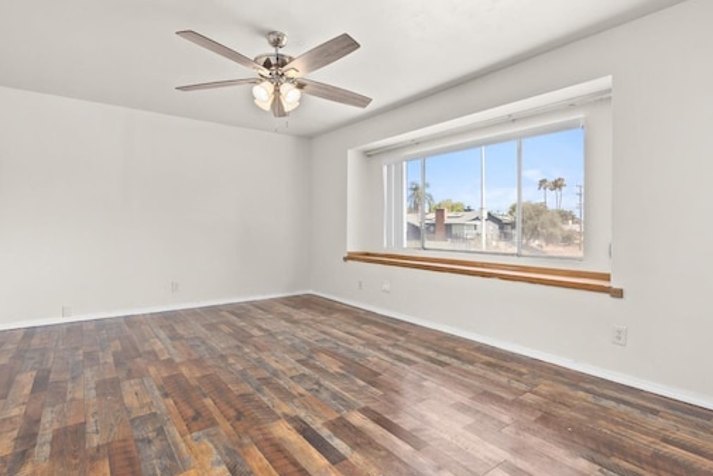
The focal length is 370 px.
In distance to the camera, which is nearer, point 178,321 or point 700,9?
point 700,9

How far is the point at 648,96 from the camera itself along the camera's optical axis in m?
2.57

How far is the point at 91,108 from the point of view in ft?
13.8

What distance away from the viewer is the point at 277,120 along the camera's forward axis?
508 centimetres

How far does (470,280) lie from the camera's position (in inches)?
147

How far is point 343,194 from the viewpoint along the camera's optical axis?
17.9 ft

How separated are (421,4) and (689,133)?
1905 mm

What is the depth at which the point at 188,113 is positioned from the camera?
465 cm

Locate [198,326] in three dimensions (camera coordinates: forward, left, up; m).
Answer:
(3.99, 1.73, -0.97)

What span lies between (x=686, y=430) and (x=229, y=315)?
13.6 ft

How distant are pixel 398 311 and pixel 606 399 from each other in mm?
2353

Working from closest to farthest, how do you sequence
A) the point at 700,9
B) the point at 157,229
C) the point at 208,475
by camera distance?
the point at 208,475 < the point at 700,9 < the point at 157,229

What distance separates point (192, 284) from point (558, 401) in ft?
14.4

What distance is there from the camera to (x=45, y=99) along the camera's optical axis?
13.0 ft

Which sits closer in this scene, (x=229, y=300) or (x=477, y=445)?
(x=477, y=445)

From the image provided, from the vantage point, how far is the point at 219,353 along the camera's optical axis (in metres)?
3.18

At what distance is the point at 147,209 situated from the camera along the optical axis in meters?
4.61

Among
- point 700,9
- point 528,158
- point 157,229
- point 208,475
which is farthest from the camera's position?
point 157,229

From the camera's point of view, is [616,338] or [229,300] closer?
[616,338]

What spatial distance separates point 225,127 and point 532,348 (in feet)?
15.2

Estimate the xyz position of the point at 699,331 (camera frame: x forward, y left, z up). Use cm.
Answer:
(241, -214, -58)

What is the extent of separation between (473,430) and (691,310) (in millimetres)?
1647

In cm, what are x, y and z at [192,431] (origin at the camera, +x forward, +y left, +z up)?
(199, 89, -104)
